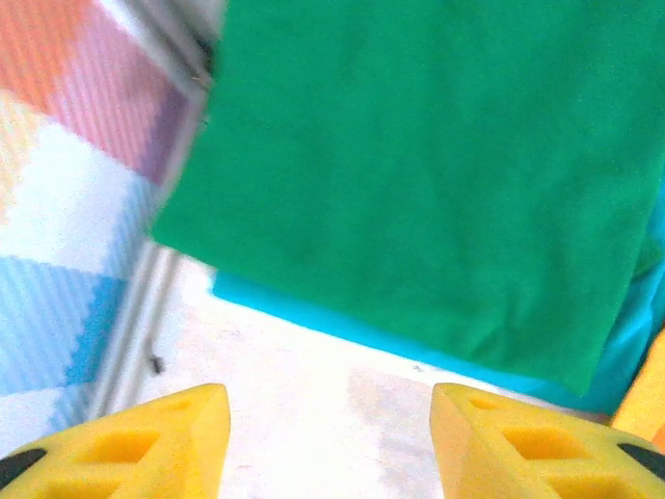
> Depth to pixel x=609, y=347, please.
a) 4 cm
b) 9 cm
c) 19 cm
c
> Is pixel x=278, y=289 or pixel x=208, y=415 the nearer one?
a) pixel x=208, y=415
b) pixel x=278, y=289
a
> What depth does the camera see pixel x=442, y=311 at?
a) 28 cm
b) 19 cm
b
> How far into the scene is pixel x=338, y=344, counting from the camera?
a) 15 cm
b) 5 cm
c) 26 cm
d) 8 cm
c
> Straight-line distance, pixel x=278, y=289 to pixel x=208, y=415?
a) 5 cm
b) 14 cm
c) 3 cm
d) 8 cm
b
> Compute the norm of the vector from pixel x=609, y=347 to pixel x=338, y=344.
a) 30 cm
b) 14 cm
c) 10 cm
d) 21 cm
b
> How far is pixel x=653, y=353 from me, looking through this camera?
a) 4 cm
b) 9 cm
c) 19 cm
c
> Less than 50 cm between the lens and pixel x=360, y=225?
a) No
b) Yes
b
